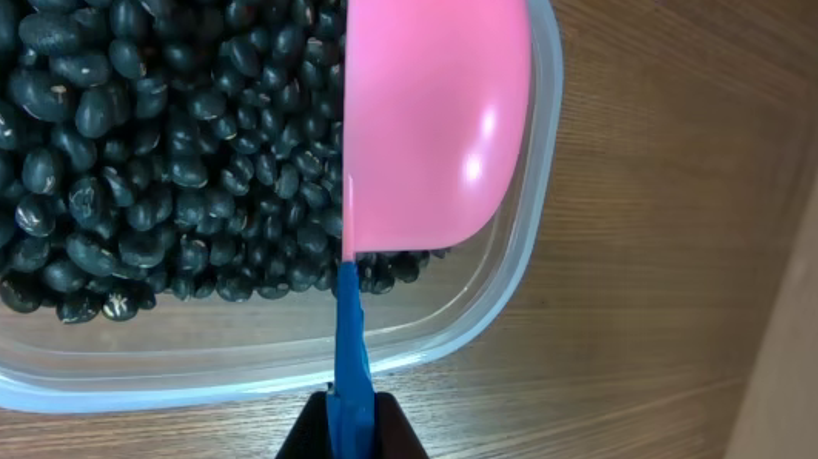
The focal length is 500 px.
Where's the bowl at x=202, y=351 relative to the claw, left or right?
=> left
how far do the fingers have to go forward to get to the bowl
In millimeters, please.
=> 82 millimetres
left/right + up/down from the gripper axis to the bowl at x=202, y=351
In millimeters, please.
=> 58 millimetres left and 49 millimetres down
